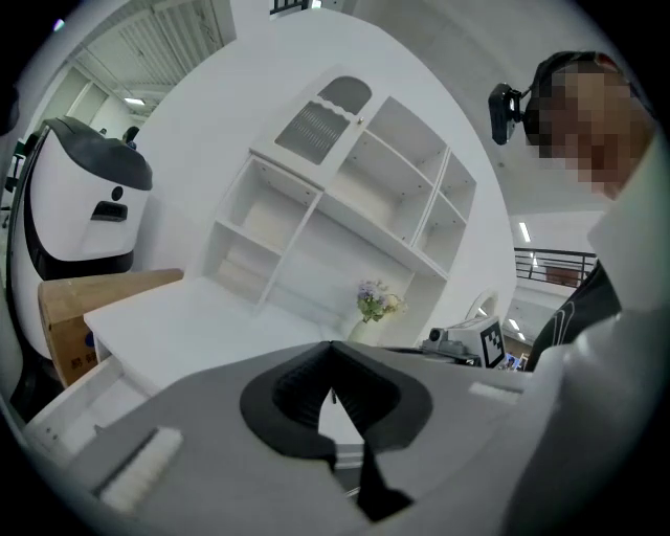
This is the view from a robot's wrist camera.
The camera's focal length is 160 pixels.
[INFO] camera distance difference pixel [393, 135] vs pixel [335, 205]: 15.5 cm
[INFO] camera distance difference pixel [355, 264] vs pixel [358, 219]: 22.8 cm
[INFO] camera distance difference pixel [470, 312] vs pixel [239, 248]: 42.5 cm
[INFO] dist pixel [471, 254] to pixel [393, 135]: 107.3 cm
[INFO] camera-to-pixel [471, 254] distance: 104.1 cm
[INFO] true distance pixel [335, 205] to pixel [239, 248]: 48.9 cm
